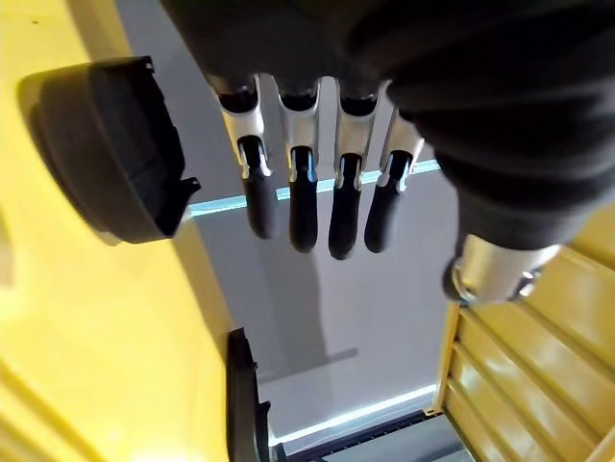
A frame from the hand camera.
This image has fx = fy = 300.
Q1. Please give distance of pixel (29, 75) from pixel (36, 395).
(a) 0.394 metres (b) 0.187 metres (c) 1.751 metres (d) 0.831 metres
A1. (b) 0.187 metres

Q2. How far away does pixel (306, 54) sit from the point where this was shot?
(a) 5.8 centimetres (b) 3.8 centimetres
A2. (a) 5.8 centimetres

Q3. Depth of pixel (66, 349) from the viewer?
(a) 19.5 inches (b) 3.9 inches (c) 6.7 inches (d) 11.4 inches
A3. (c) 6.7 inches

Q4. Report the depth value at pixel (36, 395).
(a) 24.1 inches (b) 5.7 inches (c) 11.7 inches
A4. (b) 5.7 inches

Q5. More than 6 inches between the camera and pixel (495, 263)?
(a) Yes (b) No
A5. (b) No

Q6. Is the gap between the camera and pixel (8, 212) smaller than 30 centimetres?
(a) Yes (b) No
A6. (a) Yes

